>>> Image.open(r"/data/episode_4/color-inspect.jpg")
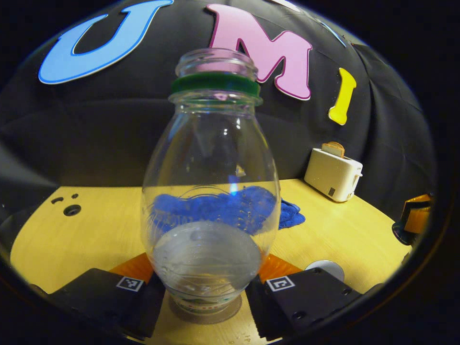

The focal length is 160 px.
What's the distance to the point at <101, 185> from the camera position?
approx. 31.7cm
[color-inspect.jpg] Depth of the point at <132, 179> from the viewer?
approx. 34.6cm
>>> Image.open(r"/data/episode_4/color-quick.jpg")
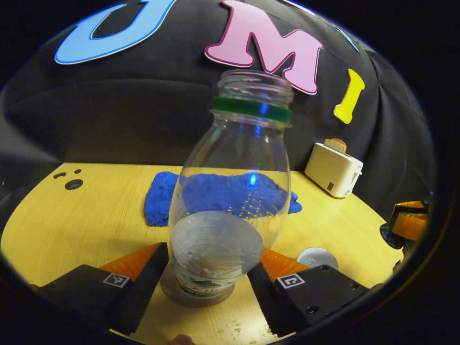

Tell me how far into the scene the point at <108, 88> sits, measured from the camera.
approx. 21.5cm
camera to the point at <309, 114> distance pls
approx. 43.4cm
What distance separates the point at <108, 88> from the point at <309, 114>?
approx. 58.3cm
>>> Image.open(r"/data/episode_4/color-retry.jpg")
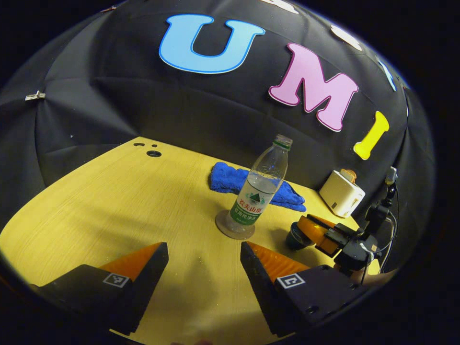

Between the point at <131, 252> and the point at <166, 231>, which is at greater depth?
the point at <166, 231>
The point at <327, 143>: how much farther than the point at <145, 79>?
approx. 17.6cm
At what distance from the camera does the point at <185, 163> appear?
approx. 50.8cm
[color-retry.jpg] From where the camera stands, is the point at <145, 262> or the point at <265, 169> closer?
the point at <145, 262>
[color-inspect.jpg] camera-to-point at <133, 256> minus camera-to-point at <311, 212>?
approx. -19.8cm
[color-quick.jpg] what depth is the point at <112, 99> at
approx. 23.5cm
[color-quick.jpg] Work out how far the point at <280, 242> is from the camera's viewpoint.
approx. 24.5cm
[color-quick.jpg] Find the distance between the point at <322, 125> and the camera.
approx. 44.3cm
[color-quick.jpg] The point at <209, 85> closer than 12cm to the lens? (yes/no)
no
